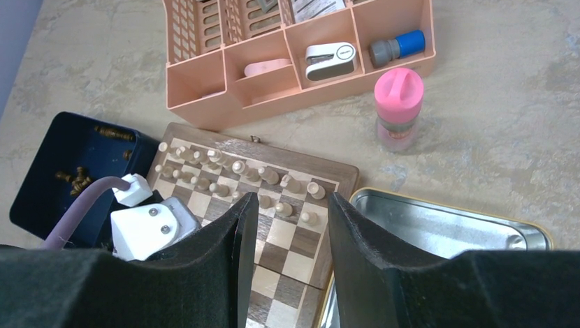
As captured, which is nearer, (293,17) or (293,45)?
(293,45)

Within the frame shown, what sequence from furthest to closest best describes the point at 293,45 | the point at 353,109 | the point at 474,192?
the point at 353,109 > the point at 293,45 > the point at 474,192

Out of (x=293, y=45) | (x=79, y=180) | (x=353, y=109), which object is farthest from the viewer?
(x=79, y=180)

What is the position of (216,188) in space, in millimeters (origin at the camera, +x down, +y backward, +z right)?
(30, -374, -89)

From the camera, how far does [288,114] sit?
0.427 metres

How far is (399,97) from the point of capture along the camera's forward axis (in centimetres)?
25.1

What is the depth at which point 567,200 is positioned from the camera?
0.305m

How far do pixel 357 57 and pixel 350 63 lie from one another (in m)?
0.016

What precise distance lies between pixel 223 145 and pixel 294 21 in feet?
0.645

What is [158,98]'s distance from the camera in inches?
19.89

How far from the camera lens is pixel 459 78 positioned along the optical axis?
14.54 inches

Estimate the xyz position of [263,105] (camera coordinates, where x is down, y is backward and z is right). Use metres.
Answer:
(-0.077, -0.401, -0.034)

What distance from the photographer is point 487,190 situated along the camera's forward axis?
32.9 cm

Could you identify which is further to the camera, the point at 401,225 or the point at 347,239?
the point at 401,225

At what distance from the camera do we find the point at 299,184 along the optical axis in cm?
36.3

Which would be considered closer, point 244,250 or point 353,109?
point 244,250

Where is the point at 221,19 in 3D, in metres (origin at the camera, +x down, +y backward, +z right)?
(-0.192, -0.403, -0.091)

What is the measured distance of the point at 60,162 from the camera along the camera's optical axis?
0.502 m

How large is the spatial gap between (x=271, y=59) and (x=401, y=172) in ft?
0.722

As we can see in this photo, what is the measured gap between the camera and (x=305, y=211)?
1.161ft

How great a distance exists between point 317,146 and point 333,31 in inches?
5.61

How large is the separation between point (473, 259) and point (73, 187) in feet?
1.973

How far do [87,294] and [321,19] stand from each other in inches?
14.56
